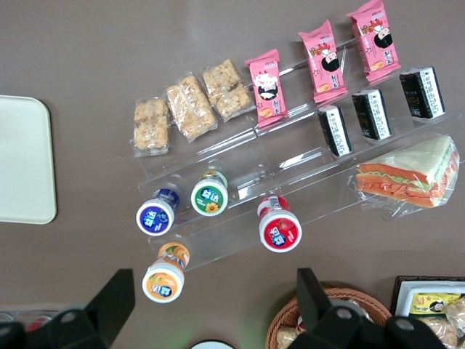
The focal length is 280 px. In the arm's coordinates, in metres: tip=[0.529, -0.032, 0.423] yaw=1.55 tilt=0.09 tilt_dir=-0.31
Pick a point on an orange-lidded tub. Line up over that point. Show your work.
Orange-lidded tub: at (163, 281)
Where the gripper would land: (237, 155)
Gap right in the image: about -0.098 m
Gap up in the image: about -0.135 m
Image right, in the arm's axes = (cos(yaw), sin(yaw)) = (cos(1.55), sin(1.55)) = (0.021, 1.000)
Image up, in the arm's axes = (-sin(yaw), cos(yaw)) = (-1.000, 0.021)
Move = gap right * image right + gap up * image up = -0.098 * (0.021, 1.000) + (-0.135) * (-1.000, 0.021) = (0.133, -0.101) m
New position = tip + move = (0.529, -0.032) + (0.133, -0.101) = (0.662, -0.133) m
Distance to move = sqrt(0.133^2 + (-0.101)^2) = 0.167 m
Already lined up (within 0.02 m)? 0.167 >= 0.02, so no
